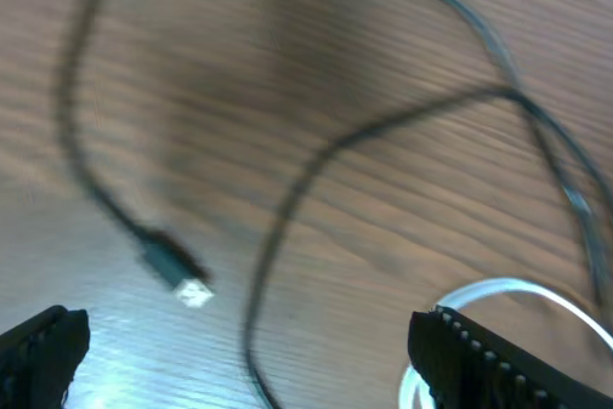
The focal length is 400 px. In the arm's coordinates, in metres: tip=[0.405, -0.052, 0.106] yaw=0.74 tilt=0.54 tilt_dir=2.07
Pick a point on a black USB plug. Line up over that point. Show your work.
Black USB plug: pixel (168, 257)
Going straight down, the gripper lands at: (220, 269)
Gap right in the picture ~ -0.027 m
Gap up in the picture ~ 0.006 m
Picture right, in the arm's axes = (cos(yaw), sin(yaw)) = (cos(0.74), sin(0.74)) = (0.738, 0.674)
Picture up, in the arm's axes = (-sin(yaw), cos(yaw)) = (-0.674, 0.738)
Move = gap right * picture right + gap up * picture up = -0.027 * (0.738, 0.674) + 0.006 * (-0.674, 0.738) = (-0.024, -0.014) m
New position = tip + move = (0.405, -0.052) + (-0.024, -0.014) = (0.381, -0.066) m
Length of the move = sqrt((-0.024)**2 + (-0.014)**2) = 0.028 m
Lined up before the move (within 0.02 m)? 0.028 >= 0.02, so no
